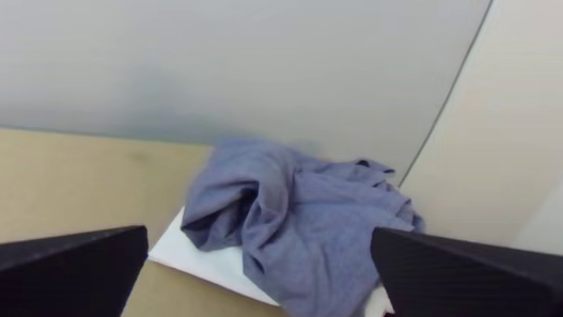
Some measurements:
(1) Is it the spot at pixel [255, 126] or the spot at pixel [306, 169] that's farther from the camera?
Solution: the spot at pixel [255, 126]
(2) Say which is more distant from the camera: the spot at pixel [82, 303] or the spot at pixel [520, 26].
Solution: the spot at pixel [520, 26]
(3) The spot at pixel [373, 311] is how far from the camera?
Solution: ~34.0cm
